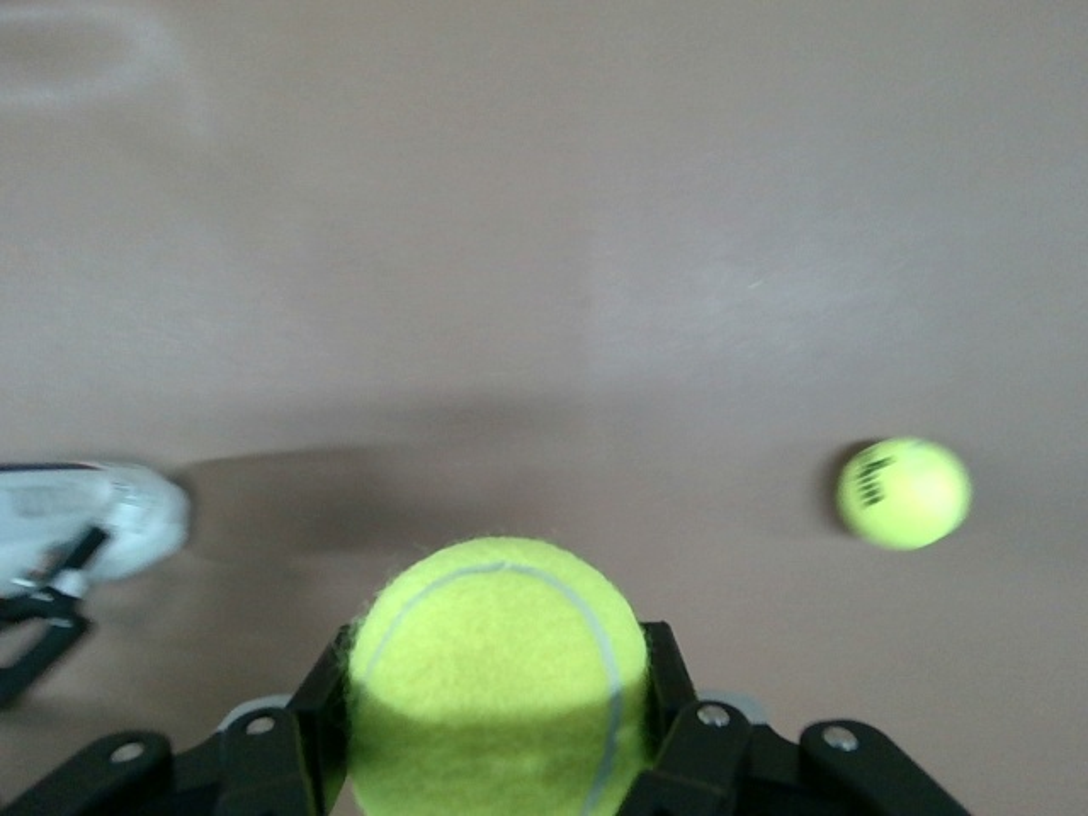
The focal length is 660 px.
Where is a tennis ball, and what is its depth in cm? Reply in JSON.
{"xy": [500, 663], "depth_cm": 11.2}
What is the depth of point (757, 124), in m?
0.43
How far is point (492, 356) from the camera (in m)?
0.46
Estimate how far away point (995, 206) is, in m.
0.42
